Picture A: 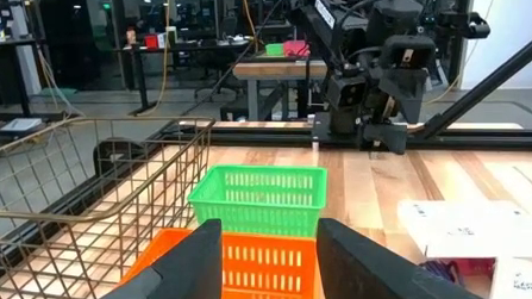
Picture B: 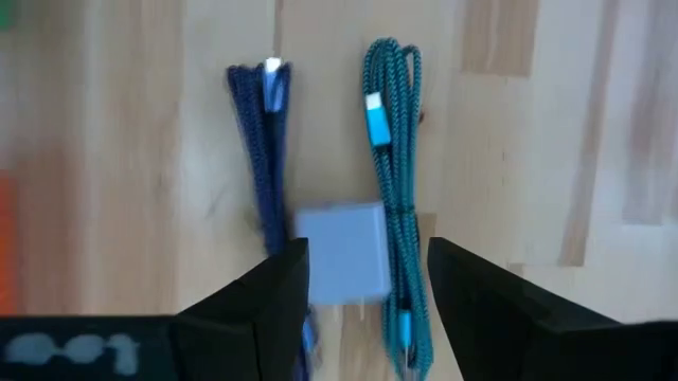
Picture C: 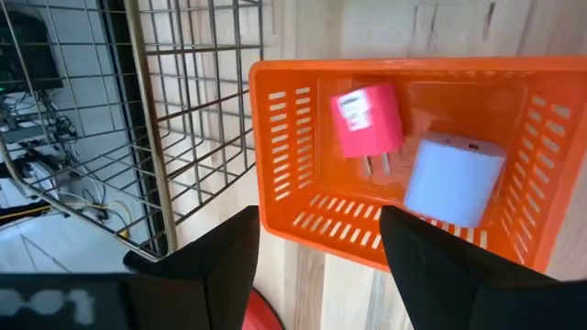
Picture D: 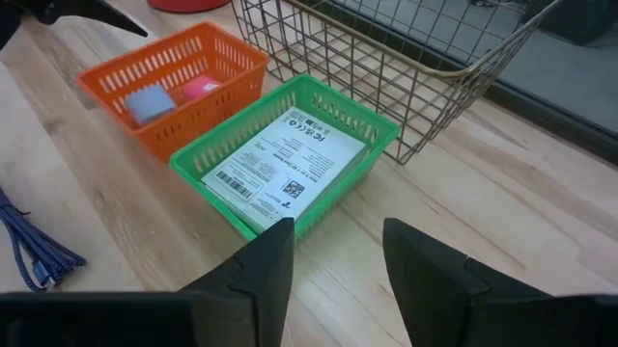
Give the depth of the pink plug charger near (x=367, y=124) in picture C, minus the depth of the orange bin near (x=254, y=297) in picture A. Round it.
-0.19m
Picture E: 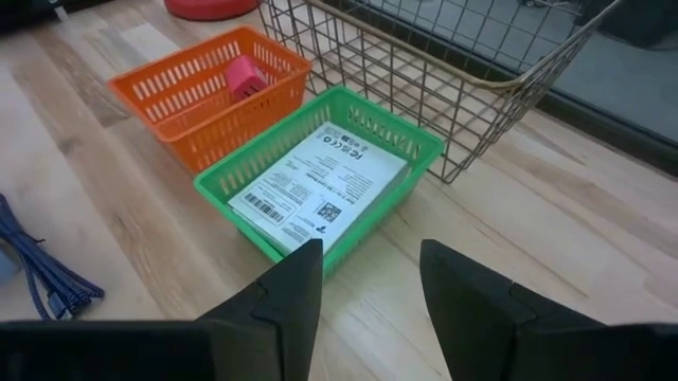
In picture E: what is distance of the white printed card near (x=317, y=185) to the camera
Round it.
Around 0.26m
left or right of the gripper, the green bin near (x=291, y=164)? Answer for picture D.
Left
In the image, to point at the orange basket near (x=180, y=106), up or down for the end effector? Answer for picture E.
Up
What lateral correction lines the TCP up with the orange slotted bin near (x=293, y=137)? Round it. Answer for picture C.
Left by 0.01m
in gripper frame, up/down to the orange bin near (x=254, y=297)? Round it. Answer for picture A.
Down by 0.18m
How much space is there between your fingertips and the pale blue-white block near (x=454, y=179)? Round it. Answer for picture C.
Around 0.09m
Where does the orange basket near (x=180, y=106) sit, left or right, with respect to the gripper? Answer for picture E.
Left
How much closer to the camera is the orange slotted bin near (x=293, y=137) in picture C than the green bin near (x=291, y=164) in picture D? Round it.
0.05m
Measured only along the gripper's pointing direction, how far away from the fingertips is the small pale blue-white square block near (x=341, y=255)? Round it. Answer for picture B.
Around 0.04m
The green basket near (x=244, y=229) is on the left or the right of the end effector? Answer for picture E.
Left
